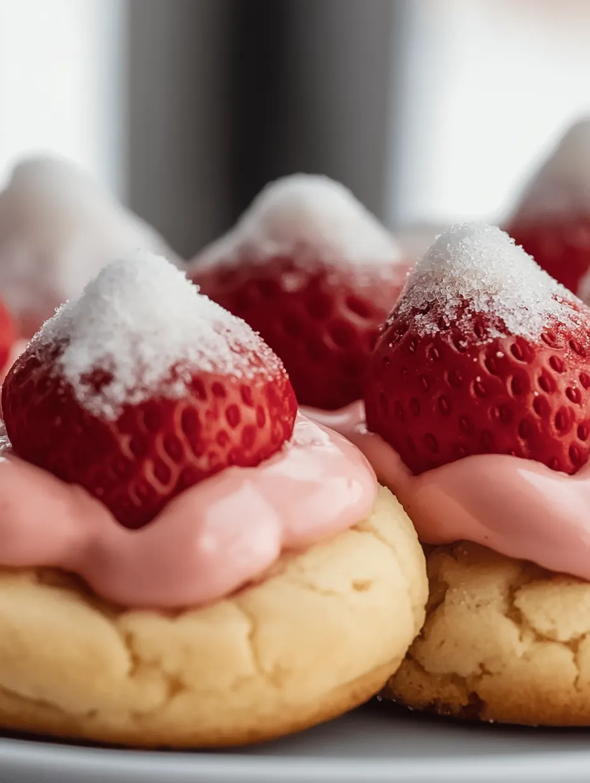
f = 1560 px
What distance separates the blurred strawberry in background at 309,283 from the camera? A rough figure will do.
Answer:
Approx. 23 centimetres
With the gripper opened to 8 centimetres, will the blurred strawberry in background at 309,283 fit between the fingers?
Answer:
Yes
